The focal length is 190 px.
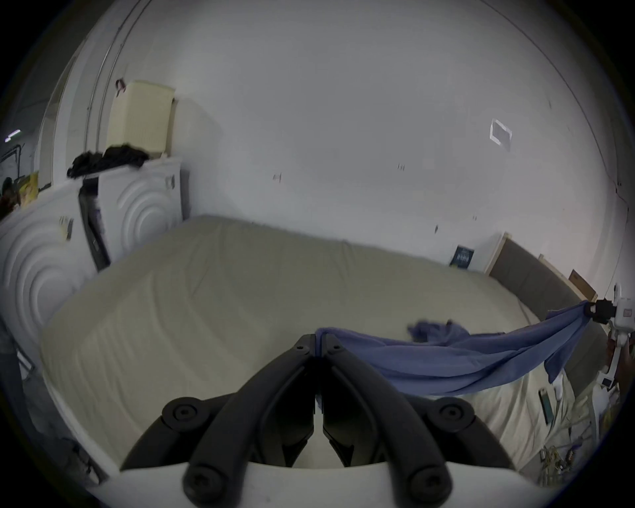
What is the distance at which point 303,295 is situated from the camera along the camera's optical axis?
1.788 ft

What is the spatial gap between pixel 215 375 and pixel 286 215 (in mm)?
899

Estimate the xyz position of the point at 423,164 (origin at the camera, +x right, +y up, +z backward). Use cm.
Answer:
(57.7, 49.4, -84.6)

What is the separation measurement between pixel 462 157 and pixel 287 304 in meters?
1.20

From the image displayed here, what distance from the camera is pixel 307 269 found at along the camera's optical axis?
2.230 feet

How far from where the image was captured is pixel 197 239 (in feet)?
2.27

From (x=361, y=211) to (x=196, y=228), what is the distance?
0.86 meters

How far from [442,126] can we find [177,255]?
1411mm

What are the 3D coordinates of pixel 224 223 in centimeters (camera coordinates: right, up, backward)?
(-48.1, 16.0, -88.7)

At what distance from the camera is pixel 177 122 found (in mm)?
808

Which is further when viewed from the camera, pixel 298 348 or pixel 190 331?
pixel 190 331

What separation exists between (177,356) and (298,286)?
1.287 feet

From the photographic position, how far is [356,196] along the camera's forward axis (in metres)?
0.97

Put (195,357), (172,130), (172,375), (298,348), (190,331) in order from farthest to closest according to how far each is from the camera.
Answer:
(172,130), (190,331), (195,357), (172,375), (298,348)

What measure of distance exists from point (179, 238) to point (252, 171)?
544mm

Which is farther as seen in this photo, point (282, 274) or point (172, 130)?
point (172, 130)

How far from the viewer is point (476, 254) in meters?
1.04

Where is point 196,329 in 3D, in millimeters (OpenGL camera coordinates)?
(-277, -171, -352)

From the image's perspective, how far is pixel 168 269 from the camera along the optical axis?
1.611 ft

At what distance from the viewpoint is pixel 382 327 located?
0.48 metres

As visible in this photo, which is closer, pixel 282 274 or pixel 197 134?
pixel 282 274

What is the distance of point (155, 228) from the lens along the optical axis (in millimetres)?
745

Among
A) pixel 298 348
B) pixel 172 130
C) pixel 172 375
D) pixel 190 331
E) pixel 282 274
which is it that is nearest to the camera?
pixel 298 348
